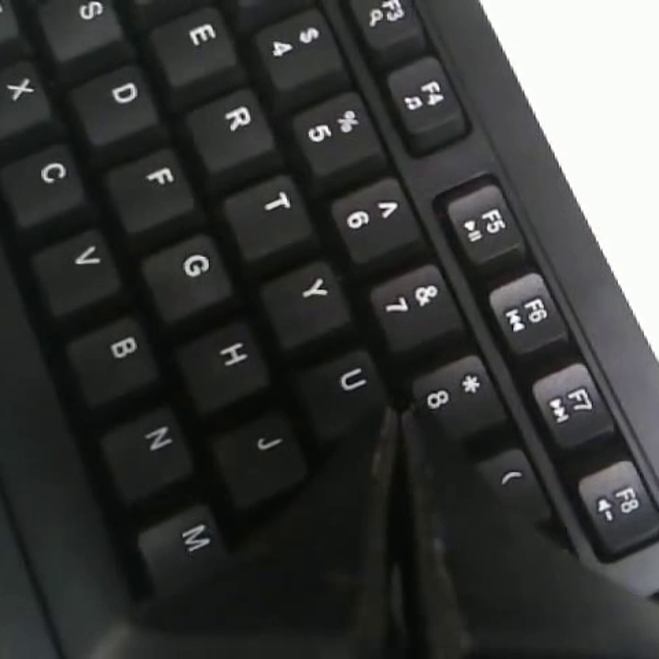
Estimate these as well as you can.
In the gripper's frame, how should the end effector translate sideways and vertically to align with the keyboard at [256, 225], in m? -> The in-plane displacement from the gripper axis to the keyboard at [256, 225] amounts to 0.03 metres to the left and 0.04 metres up.
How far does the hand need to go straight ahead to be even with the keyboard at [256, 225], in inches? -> Measured along the approach axis, the fingertips are short of the keyboard at [256, 225] by 1 inch.
